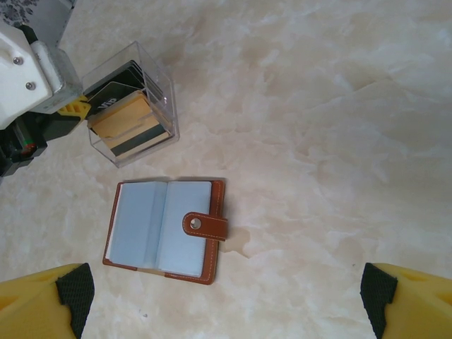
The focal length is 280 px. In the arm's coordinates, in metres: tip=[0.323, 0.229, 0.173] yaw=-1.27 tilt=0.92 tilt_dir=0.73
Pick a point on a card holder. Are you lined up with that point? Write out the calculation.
Card holder: pixel (166, 229)
Spot straight below the gripper: (321, 276)
Gap right in the image ≈ -0.154 m
Gap up in the image ≈ 0.048 m
Image right, in the arm's axes = (cos(yaw), sin(yaw)) = (cos(-1.27), sin(-1.27)) = (0.296, -0.955)
Image up, in the arm's axes = (-sin(yaw), cos(yaw)) = (0.955, 0.296)
Move = gap right · image right + gap up · image up = -0.154 · (0.296, -0.955) + 0.048 · (0.955, 0.296) = (0.000, 0.161) m
New position = tip + move = (0.323, 0.229) + (0.000, 0.161) = (0.323, 0.390) m
Length of the move = √(0.000² + 0.161²) = 0.161 m
Lined up (within 0.02 m)? 0.161 ≥ 0.02, so no
